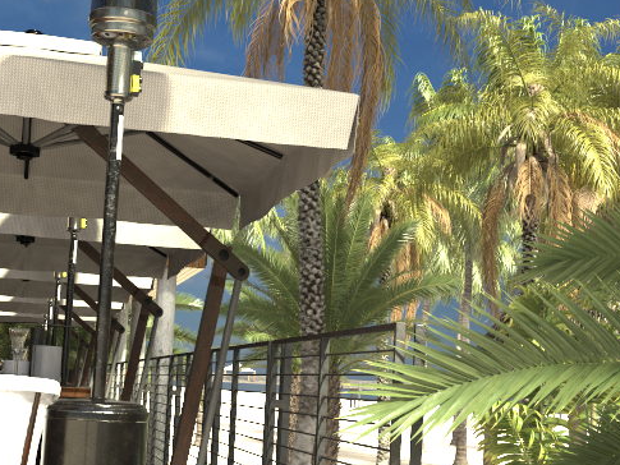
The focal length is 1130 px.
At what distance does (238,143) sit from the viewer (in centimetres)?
543

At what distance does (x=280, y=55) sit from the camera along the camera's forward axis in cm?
2050

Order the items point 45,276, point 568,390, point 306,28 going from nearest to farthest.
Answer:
point 568,390
point 45,276
point 306,28

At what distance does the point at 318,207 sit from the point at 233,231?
30281 mm

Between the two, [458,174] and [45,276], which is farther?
[458,174]

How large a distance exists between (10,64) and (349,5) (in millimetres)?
14743

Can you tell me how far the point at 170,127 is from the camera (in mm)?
3988

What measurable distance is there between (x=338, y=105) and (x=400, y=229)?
54.5 feet

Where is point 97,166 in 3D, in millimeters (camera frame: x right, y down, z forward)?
(-1146, -355, 6110)

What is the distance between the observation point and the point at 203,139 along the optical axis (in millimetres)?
5566

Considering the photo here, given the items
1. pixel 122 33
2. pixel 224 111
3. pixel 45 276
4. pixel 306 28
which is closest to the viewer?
pixel 122 33

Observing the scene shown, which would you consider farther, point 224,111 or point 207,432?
point 207,432

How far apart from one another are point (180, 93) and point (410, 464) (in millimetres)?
1593

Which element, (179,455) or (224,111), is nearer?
(224,111)

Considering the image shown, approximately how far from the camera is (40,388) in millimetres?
3835

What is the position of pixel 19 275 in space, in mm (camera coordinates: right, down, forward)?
(-2664, 393, 10350)

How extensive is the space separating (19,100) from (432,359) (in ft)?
5.59

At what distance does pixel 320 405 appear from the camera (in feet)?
13.1

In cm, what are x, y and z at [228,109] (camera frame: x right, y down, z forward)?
(-29, -44, 405)

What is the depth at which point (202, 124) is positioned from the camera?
402 cm

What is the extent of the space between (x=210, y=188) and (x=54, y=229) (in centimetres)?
134

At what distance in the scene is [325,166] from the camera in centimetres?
462

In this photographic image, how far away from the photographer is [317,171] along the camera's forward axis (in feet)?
15.4
